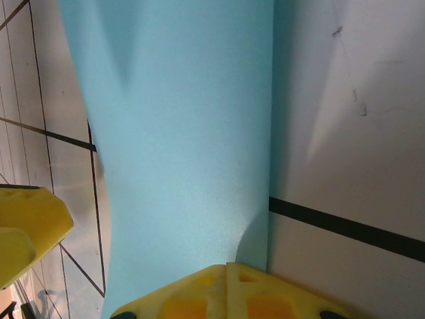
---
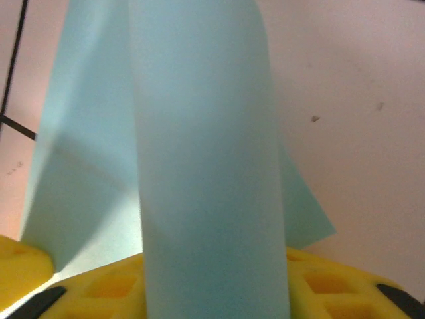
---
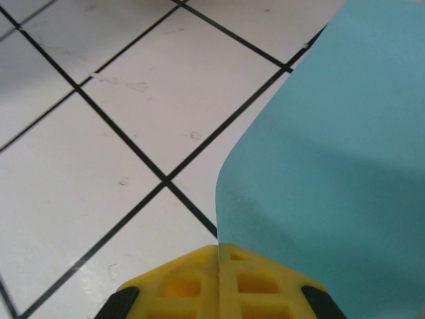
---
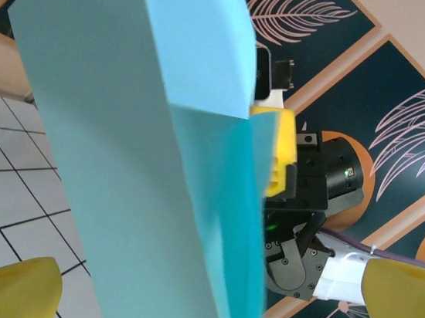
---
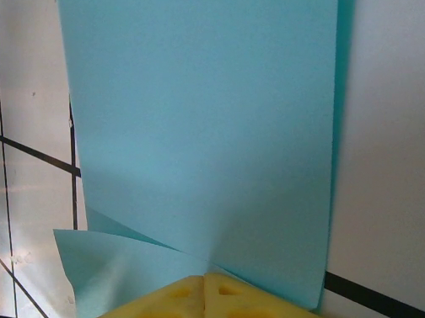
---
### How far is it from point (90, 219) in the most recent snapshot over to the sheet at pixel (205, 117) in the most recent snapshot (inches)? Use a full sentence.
The sheet at pixel (205, 117) in the most recent snapshot lies at a distance from point (90, 219) in the most recent snapshot of about 3.1 in.

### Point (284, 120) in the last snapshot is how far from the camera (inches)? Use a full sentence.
The image puts point (284, 120) in the last snapshot at a depth of 2.9 in.

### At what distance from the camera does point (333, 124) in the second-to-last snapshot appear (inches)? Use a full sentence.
Along the camera's viewing axis, point (333, 124) in the second-to-last snapshot is 27.0 in out.

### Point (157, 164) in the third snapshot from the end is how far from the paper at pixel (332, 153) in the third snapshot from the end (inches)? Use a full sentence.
The paper at pixel (332, 153) in the third snapshot from the end and point (157, 164) in the third snapshot from the end sit about 3.7 in from each other.

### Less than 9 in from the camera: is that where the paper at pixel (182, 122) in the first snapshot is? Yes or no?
yes

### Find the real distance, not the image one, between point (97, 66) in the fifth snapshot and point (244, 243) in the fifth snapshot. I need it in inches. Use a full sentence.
Between point (97, 66) in the fifth snapshot and point (244, 243) in the fifth snapshot, the distance is 3.3 in.

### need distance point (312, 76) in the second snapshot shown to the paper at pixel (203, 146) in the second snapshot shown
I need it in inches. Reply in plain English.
Straight-line distance, point (312, 76) in the second snapshot shown to the paper at pixel (203, 146) in the second snapshot shown: 2.0 in.

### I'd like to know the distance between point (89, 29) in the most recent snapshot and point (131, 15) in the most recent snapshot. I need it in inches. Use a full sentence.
Point (89, 29) in the most recent snapshot and point (131, 15) in the most recent snapshot sit about 1.0 in from each other.

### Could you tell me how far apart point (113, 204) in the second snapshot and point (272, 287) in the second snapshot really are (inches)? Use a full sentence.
The distance separating point (113, 204) in the second snapshot and point (272, 287) in the second snapshot is roughly 3.2 in.

